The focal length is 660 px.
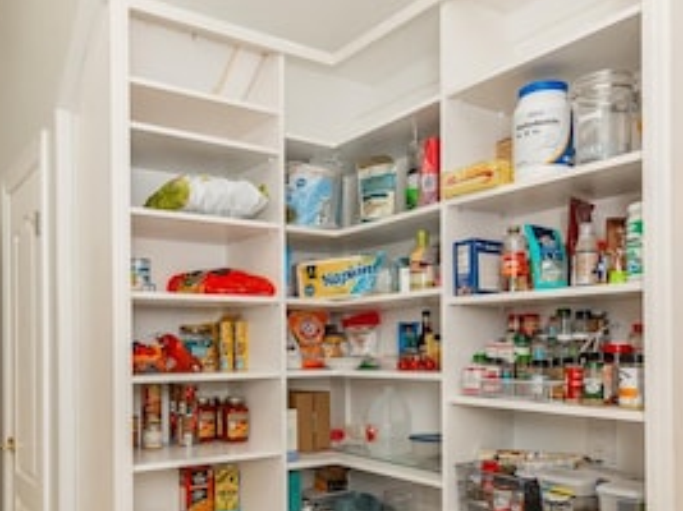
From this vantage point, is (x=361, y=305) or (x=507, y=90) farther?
(x=361, y=305)

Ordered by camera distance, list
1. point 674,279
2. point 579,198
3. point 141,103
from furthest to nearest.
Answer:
point 141,103
point 579,198
point 674,279

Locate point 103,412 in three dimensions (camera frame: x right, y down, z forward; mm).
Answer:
(-740, 491, 1962)

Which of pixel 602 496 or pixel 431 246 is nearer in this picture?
pixel 602 496

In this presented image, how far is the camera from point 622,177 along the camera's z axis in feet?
5.85

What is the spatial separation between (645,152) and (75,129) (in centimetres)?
179

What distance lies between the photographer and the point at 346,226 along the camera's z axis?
262 centimetres

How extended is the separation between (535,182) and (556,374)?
1.70 feet

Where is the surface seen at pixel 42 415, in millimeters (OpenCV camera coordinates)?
(-1070, 573, 2236)

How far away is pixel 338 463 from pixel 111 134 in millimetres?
1375

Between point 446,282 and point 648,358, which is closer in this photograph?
point 648,358

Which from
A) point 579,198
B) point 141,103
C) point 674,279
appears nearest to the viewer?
point 674,279

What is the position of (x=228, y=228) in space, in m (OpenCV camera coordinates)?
(-0.41, -0.09, 2.40)

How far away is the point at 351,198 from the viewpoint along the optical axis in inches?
103

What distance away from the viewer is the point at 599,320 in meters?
1.89

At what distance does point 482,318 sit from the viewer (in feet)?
6.87

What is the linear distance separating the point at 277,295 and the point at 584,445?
1.08 metres

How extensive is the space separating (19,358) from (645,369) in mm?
2285

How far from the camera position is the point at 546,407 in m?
1.69

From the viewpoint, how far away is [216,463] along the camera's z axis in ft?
7.46

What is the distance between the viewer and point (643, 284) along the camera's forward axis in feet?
4.99

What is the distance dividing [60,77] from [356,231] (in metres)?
1.19

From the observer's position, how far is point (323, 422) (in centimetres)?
254
